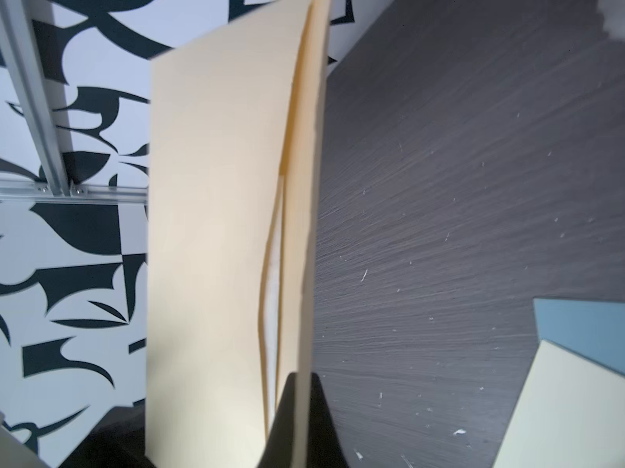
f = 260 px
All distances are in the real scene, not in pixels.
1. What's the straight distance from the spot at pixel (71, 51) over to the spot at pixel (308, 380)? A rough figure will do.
I get 51 cm.
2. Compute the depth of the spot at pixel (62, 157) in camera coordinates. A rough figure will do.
Approximately 52 cm.
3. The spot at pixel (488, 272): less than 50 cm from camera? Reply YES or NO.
YES
